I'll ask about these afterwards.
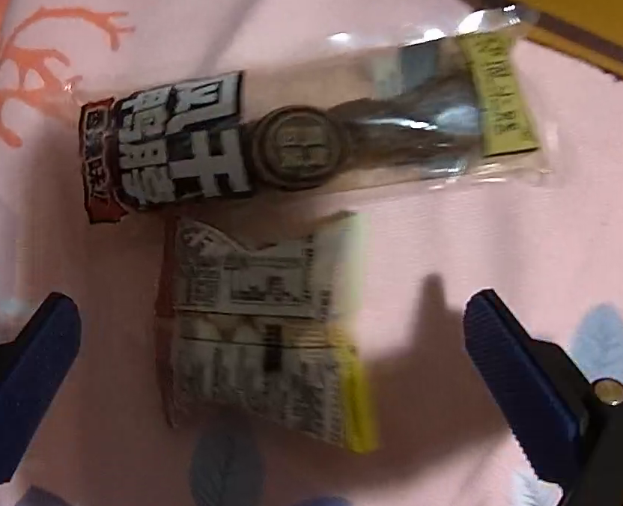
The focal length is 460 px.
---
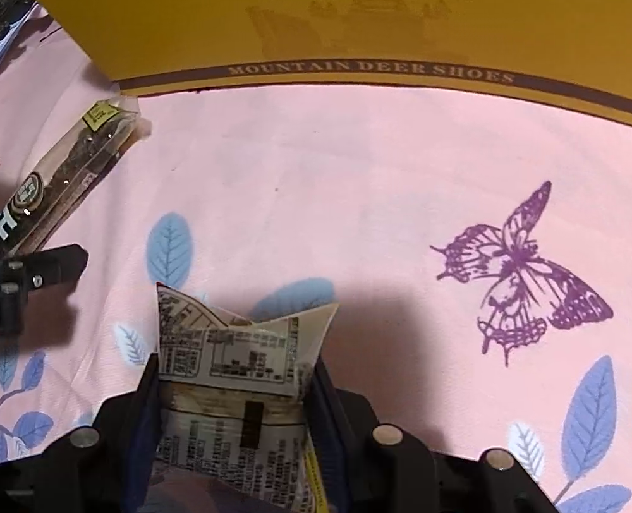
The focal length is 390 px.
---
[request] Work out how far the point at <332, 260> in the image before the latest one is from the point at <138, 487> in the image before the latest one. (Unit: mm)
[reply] I'd say 103 mm.
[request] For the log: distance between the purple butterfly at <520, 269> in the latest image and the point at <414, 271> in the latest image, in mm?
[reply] About 43 mm apart.
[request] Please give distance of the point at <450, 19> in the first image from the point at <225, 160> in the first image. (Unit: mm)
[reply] Just about 97 mm.
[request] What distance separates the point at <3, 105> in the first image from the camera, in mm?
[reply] That's 145 mm.
